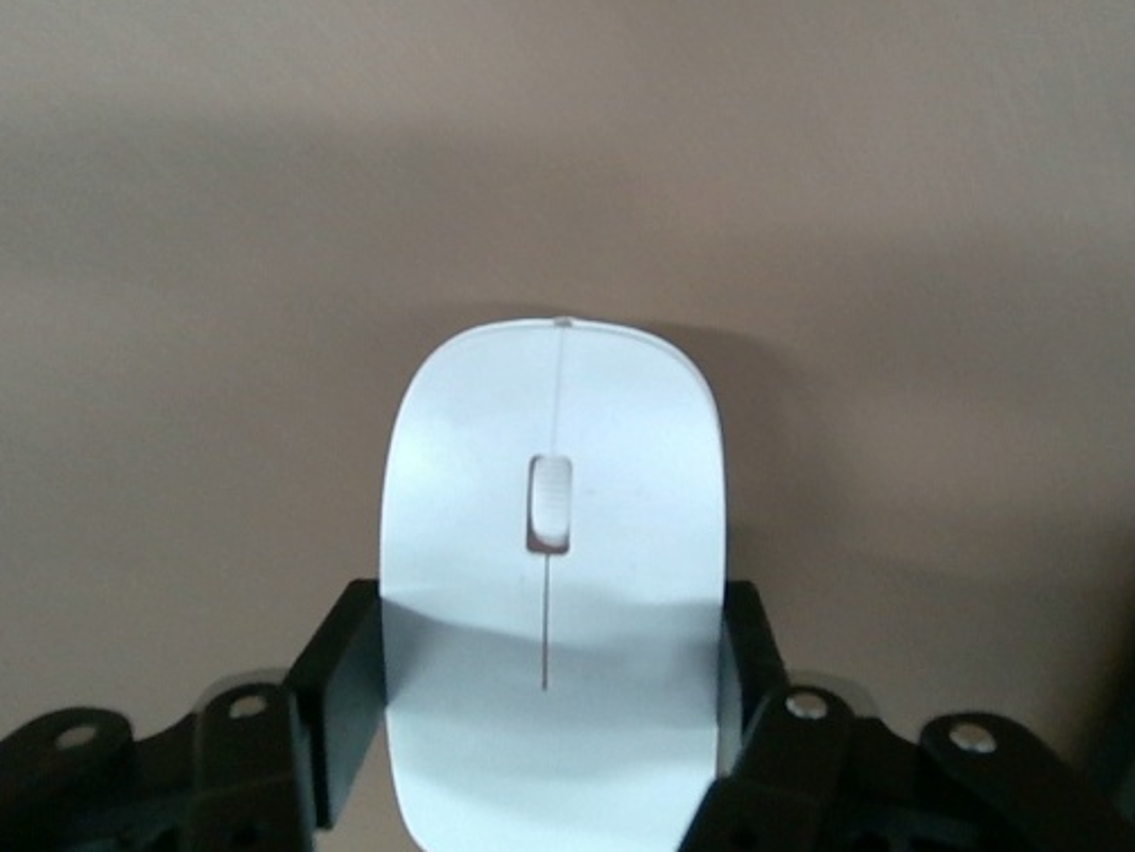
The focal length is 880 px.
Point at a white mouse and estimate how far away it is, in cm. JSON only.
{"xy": [550, 566], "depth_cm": 14.8}
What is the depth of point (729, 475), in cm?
17.3
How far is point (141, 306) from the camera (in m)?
0.177
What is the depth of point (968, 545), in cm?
17.1
